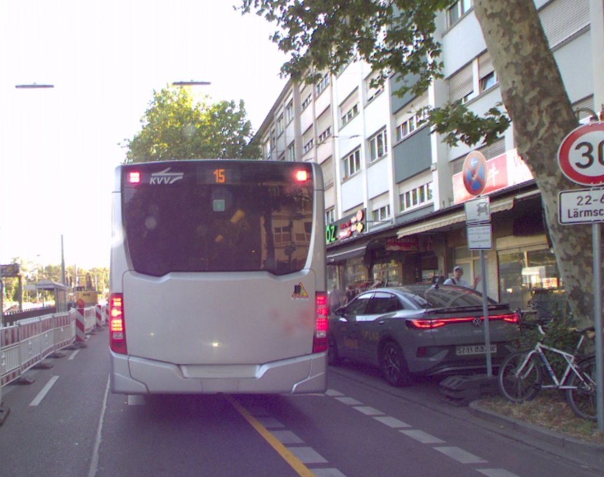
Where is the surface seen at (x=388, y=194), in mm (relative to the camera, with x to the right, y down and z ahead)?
(3316, -1784, 26516)

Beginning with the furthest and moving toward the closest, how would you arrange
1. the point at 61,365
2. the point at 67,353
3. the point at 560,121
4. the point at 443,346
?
the point at 67,353 > the point at 61,365 > the point at 443,346 > the point at 560,121

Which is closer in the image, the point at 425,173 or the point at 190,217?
the point at 190,217

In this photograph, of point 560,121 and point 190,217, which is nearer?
point 190,217

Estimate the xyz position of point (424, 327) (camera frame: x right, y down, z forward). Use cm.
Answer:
(168, 133, 904)

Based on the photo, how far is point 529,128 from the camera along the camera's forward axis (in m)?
7.04

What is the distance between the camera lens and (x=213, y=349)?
6201mm

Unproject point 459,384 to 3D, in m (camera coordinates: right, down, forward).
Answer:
(1.95, 1.92, 8.05)

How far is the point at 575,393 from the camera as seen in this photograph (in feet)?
23.5

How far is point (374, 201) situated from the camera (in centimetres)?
2787

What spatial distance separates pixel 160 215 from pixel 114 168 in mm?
775

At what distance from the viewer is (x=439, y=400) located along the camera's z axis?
832 centimetres

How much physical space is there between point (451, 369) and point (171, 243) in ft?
16.3

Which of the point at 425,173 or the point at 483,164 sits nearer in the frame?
the point at 483,164

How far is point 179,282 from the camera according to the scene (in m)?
6.22

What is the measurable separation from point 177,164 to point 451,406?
4725mm

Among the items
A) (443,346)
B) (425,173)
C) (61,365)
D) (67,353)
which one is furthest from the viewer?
(425,173)

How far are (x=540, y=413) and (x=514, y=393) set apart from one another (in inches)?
36.6

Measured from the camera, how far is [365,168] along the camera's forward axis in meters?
28.3

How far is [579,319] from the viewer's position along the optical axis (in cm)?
711

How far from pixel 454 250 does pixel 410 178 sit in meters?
3.76

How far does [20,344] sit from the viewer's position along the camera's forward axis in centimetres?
898

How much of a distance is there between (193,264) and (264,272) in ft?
2.65
